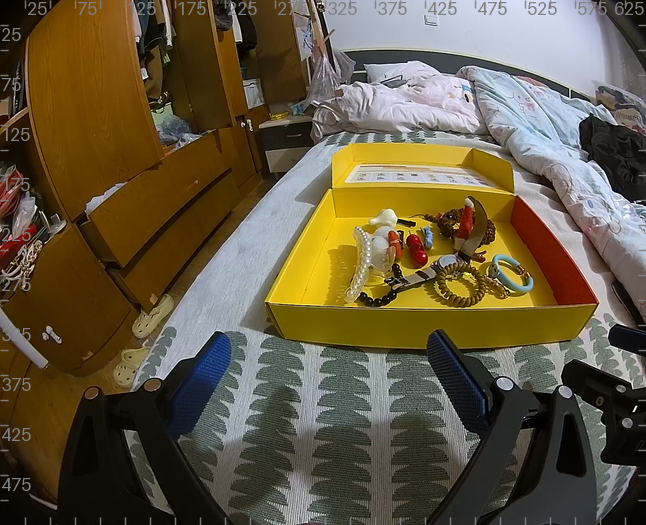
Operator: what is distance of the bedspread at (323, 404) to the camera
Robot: 19.6 centimetres
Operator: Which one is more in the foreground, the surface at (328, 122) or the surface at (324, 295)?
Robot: the surface at (324, 295)
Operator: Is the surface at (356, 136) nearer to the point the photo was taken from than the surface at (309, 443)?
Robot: no
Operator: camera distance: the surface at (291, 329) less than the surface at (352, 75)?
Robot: yes
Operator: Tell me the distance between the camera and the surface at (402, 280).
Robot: 26.3 centimetres
